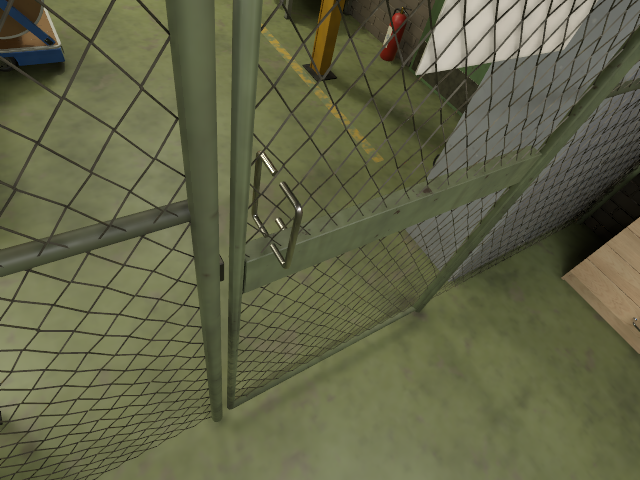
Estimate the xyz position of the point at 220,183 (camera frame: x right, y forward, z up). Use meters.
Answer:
(-0.581, 2.269, 0.330)

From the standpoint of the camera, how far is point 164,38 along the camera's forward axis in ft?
10.096

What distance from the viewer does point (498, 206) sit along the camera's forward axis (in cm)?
133.1

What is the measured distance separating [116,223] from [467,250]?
1.368 m

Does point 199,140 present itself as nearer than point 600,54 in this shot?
Yes

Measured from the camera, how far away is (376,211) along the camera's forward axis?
2.844 ft

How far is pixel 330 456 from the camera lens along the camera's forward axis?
4.993 feet

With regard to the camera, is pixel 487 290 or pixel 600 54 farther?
pixel 487 290

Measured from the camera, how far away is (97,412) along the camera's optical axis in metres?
1.460

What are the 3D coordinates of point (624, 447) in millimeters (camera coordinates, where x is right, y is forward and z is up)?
(1390, 1775, -947)

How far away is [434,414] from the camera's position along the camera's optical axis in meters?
1.699

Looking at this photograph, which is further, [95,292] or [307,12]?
[307,12]

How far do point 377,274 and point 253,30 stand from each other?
1798mm

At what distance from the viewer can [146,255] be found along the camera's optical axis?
6.217ft

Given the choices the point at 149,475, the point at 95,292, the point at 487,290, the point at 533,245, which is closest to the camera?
the point at 149,475

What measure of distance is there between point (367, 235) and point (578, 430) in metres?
1.634

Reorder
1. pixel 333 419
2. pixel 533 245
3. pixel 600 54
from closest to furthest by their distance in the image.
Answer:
pixel 600 54, pixel 333 419, pixel 533 245

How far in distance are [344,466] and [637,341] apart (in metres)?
1.751

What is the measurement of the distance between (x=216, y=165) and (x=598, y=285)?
2.374 metres

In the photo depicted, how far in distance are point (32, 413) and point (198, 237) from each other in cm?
136.2

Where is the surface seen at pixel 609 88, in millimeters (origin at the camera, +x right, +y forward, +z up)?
(744, 999, 389)

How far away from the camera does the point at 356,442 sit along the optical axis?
157.0 cm

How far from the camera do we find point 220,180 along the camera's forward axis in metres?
2.284
